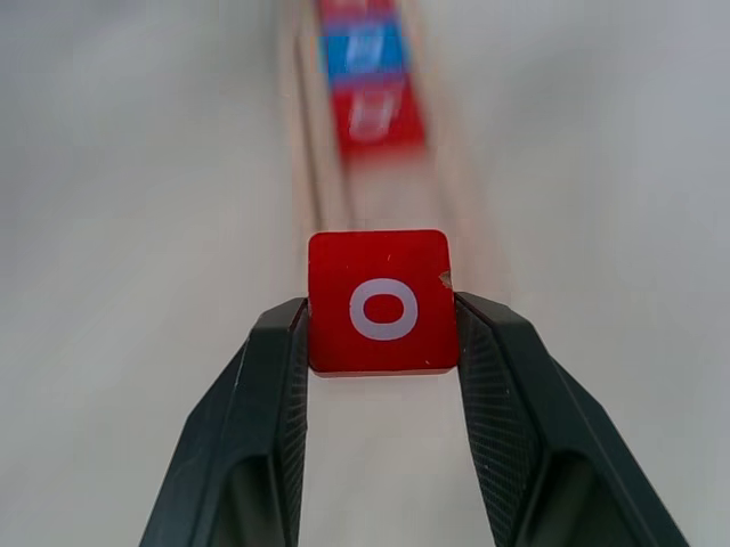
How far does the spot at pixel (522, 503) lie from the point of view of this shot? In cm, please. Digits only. 6.3
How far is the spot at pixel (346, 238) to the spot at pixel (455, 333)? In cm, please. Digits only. 3.3
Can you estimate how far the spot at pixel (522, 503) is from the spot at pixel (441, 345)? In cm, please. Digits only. 3.7
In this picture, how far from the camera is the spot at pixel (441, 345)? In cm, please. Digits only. 9.5
